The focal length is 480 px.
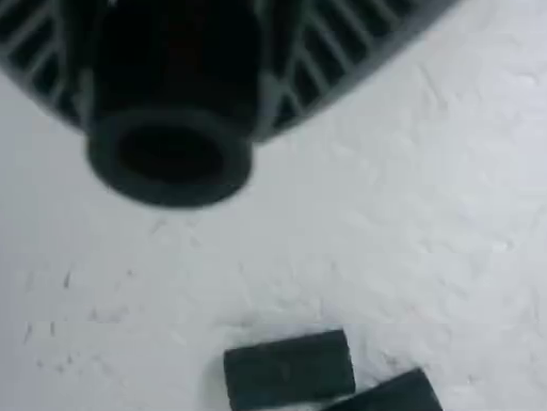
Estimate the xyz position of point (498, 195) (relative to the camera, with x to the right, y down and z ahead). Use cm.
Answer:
(11.7, -0.5, 25.2)

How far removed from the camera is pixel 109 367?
261mm

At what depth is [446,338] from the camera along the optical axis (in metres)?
0.240

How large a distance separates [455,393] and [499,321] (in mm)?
41

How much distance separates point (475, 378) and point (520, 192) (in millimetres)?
97

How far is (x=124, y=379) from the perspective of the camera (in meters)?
0.258

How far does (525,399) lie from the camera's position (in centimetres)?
22.9

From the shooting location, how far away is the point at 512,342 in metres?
0.236

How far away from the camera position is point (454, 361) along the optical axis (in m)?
0.237

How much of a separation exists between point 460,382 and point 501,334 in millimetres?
31

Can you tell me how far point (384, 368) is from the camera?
0.240 metres

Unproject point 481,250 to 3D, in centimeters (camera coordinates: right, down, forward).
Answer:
(10.7, 2.3, 24.7)

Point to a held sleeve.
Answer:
[171, 160]

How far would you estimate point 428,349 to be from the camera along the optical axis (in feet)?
0.788
